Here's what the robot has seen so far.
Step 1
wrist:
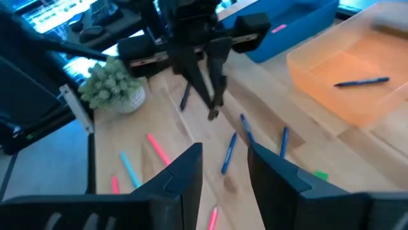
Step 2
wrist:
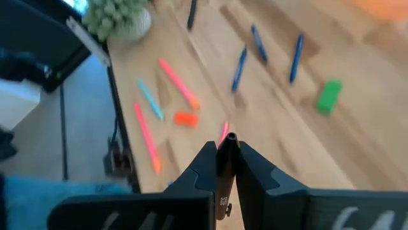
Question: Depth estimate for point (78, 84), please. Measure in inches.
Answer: About 101.0 inches.

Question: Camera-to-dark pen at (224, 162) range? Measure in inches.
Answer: 3.9 inches or so.

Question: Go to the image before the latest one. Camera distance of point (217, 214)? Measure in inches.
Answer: The camera is 12.9 inches from point (217, 214).

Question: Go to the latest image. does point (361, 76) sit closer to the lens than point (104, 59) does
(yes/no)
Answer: yes

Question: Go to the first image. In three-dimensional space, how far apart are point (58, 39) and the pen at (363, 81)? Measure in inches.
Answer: It comes to 27.6 inches.

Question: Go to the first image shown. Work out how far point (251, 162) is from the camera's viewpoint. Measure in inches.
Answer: Point (251, 162) sits about 3.9 inches away.

